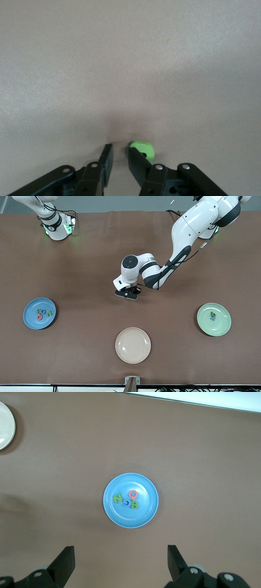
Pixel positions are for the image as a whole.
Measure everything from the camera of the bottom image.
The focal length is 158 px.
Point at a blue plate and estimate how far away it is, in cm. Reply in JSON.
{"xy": [122, 516], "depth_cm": 57.9}
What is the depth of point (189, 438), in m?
0.578
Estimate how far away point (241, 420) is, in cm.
57.1
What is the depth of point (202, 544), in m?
0.577
